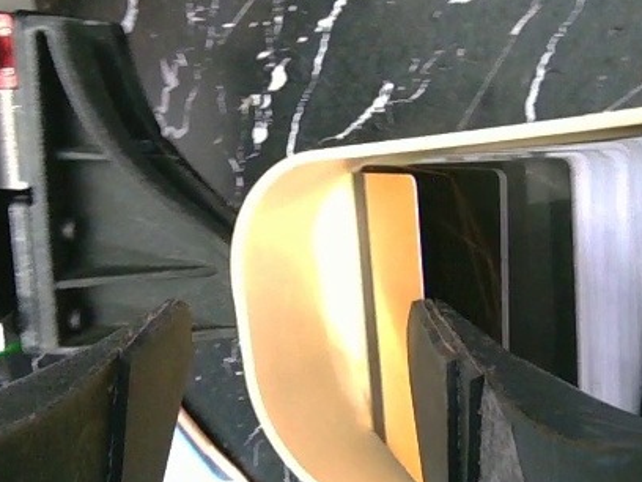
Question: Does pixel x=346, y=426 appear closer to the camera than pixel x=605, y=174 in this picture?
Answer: no

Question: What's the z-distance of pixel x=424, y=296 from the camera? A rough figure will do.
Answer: roughly 17 centimeters

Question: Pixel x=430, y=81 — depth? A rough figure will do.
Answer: roughly 18 centimeters

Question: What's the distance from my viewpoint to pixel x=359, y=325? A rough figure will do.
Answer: roughly 19 centimeters

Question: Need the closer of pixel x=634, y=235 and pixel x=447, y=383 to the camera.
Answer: pixel x=447, y=383

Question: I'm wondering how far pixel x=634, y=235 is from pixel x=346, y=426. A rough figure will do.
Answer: roughly 10 centimeters

